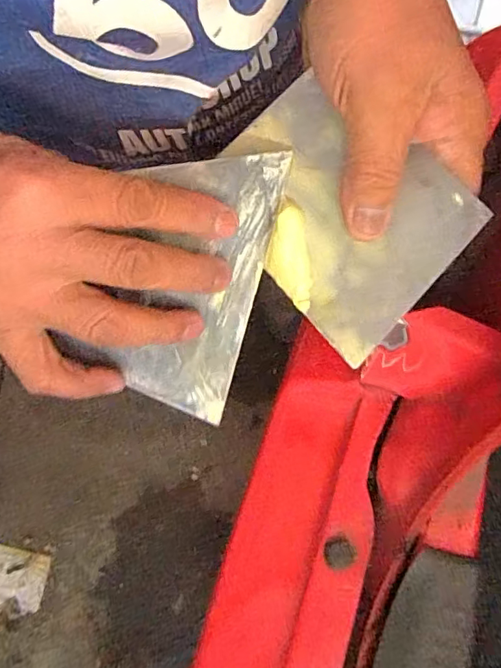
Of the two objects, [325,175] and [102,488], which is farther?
[102,488]

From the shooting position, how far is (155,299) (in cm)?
23.8

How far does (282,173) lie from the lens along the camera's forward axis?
0.229 meters

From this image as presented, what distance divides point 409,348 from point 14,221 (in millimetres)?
215

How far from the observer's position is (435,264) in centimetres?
21.0

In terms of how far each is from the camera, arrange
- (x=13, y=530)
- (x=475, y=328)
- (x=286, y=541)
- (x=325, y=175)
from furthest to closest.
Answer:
(x=13, y=530)
(x=286, y=541)
(x=475, y=328)
(x=325, y=175)

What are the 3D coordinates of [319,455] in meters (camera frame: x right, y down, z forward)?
(0.047, 0.083, 0.345)

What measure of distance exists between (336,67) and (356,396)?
0.214 metres

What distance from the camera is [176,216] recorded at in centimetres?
20.8

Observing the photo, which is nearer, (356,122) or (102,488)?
(356,122)

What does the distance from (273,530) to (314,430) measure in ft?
0.239

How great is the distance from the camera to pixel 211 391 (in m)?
0.267

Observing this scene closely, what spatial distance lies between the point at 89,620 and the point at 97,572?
9.2cm

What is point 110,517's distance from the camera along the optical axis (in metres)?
1.122

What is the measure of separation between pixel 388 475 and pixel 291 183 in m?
0.198

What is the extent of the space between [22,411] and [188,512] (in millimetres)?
453

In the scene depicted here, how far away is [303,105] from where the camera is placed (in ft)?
0.729

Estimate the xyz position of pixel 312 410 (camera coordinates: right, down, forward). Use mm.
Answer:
(44, 54, 355)

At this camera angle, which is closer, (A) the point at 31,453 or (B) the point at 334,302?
(B) the point at 334,302

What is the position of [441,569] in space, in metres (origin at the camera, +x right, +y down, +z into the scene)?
(0.111, 0.136, 0.295)

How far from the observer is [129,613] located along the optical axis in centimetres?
108.6

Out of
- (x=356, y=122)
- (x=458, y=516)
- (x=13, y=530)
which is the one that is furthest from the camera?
(x=13, y=530)

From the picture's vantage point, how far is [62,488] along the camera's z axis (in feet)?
3.742
